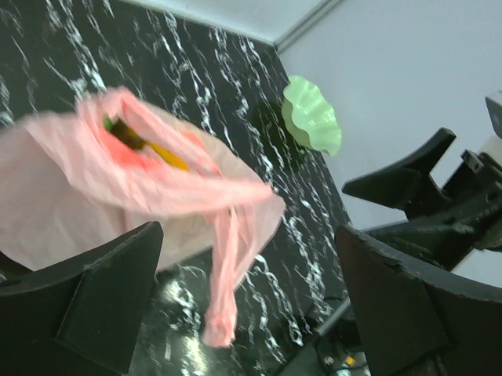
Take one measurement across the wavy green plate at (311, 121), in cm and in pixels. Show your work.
Real span ≈ 21.2 cm
Edge pixels: (286, 86), (334, 154)
Span in pixels = √((334 − 286)² + (154 − 86)²) = 83 px
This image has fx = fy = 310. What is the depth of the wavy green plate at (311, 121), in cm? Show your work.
Distance from the camera = focal length × real span ÷ span in pixels = 310 × 21.2 ÷ 83 = 79.2 cm
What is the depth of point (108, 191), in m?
0.21
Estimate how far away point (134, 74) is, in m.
0.51
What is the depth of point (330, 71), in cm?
87.4
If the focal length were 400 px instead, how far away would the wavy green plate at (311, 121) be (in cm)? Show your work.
Distance from the camera = focal length × real span ÷ span in pixels = 400 × 21.2 ÷ 83 = 102.2 cm
